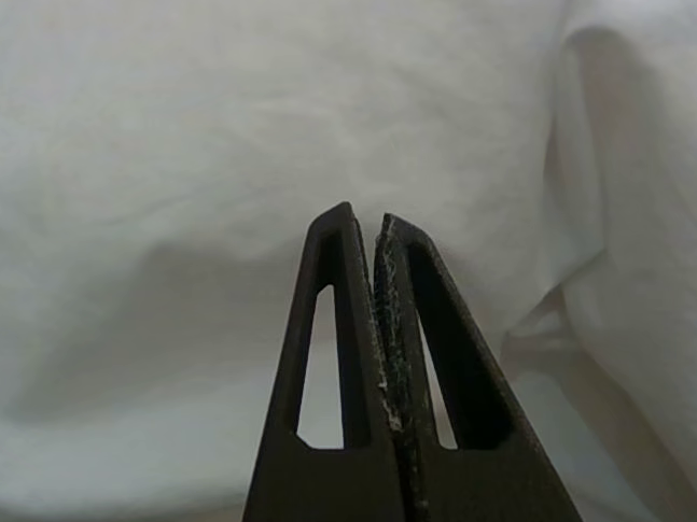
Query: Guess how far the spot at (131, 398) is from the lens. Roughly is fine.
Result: 19 cm
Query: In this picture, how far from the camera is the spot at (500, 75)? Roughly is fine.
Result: 16 cm
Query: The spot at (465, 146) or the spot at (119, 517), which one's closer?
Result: The spot at (465, 146)
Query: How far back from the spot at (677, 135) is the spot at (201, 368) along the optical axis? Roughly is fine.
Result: 3 cm
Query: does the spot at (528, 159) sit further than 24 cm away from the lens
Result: No
